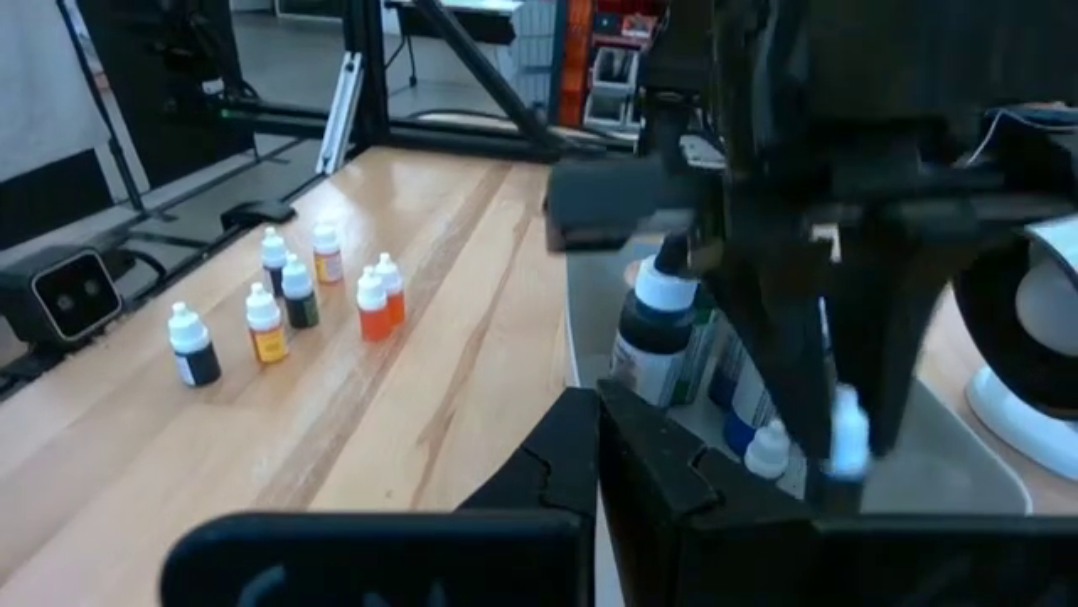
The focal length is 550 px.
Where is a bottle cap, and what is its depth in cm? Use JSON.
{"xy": [368, 285], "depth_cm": 33.1}
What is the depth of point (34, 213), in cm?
192.9
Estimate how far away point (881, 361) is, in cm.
16.8
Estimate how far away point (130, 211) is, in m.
2.29
